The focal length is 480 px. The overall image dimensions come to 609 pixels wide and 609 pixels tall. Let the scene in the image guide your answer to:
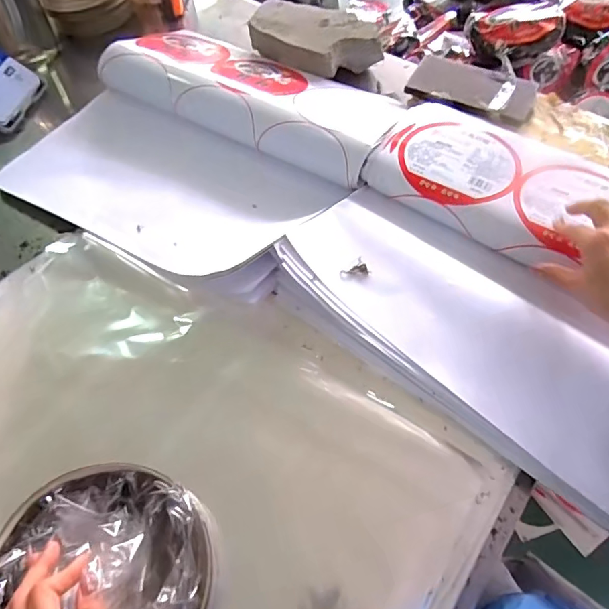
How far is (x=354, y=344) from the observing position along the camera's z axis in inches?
21.04

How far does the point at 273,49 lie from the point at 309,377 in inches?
23.07

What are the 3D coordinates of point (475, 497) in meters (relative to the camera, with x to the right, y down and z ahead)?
(0.164, 0.185, 0.461)

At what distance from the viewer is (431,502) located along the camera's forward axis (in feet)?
1.506

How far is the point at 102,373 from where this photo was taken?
0.519 metres

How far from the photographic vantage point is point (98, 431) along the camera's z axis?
1.600 ft

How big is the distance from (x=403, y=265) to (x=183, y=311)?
0.869ft

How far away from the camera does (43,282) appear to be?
0.556 metres

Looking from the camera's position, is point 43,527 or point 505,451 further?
point 505,451

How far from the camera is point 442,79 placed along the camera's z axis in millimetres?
742

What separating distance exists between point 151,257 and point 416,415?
1.180 feet

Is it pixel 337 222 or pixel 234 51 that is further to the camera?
pixel 234 51

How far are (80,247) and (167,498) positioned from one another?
1.111 feet

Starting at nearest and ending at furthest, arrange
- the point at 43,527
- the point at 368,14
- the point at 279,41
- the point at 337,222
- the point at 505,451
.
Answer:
the point at 43,527 < the point at 505,451 < the point at 337,222 < the point at 279,41 < the point at 368,14

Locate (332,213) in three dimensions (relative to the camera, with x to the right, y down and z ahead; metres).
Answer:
(0.035, -0.113, 0.605)

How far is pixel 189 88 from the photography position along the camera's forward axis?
0.715 meters

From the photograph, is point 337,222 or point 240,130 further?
point 240,130

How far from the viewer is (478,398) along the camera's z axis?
0.507 meters

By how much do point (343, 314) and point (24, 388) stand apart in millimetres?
343

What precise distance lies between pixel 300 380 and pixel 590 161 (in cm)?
49.9

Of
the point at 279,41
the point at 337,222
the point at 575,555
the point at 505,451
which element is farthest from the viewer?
the point at 575,555

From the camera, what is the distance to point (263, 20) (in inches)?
32.09

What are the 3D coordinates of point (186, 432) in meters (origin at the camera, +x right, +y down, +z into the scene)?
(-0.121, 0.132, 0.496)
